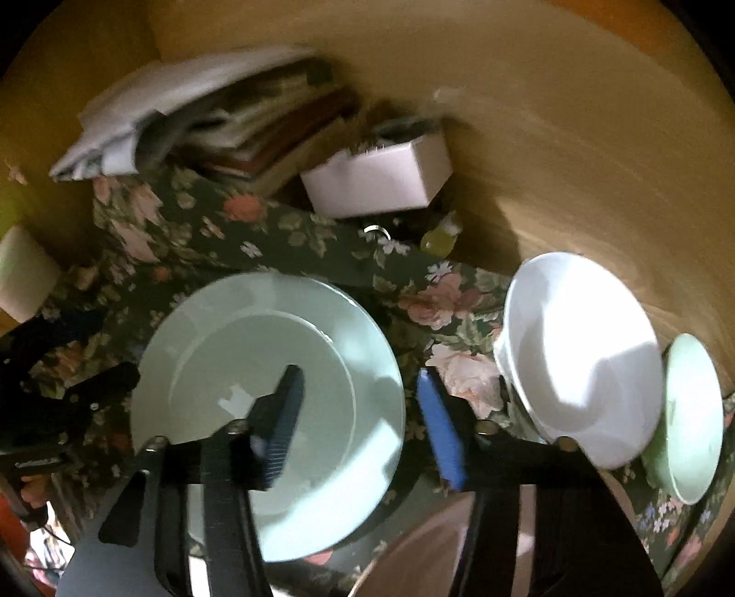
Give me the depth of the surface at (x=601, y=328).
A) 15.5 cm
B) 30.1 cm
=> A)
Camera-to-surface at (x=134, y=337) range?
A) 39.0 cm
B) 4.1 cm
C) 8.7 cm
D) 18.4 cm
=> D)
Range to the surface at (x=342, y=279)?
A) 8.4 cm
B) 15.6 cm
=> B)
